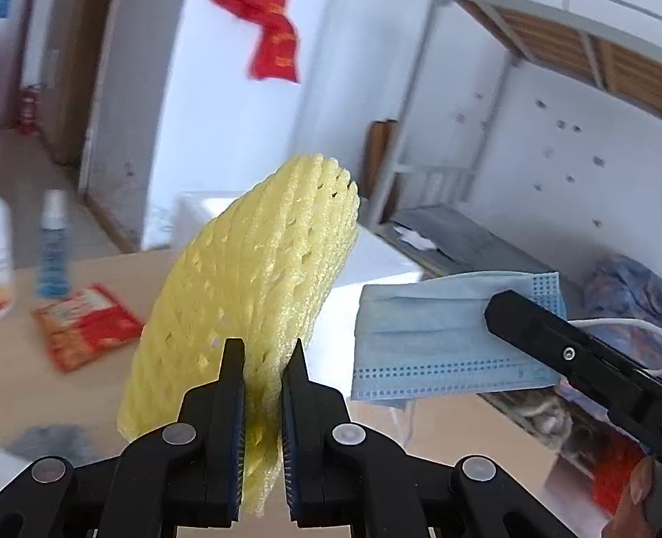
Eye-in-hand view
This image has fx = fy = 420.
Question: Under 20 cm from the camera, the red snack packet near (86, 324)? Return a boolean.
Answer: False

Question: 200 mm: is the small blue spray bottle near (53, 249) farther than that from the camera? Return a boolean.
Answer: True

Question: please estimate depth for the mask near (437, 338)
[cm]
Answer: 16.5 cm.

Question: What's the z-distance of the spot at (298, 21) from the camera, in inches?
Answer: 66.5 in.

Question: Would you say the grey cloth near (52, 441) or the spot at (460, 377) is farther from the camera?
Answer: The grey cloth near (52, 441).

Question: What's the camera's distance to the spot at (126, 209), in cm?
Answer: 179.0 cm.

